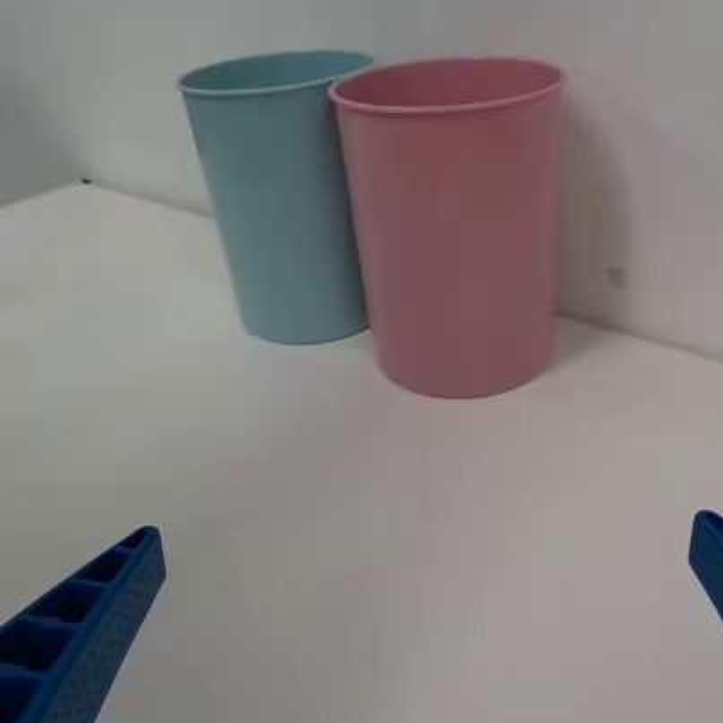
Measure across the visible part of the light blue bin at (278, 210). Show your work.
Actual size: about 26.2 cm
Opposite edges: (275, 54), (275, 341)
Apparent size = 341 - 54 = 287 px
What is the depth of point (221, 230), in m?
0.600
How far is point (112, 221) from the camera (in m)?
0.926
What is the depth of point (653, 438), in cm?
48.2
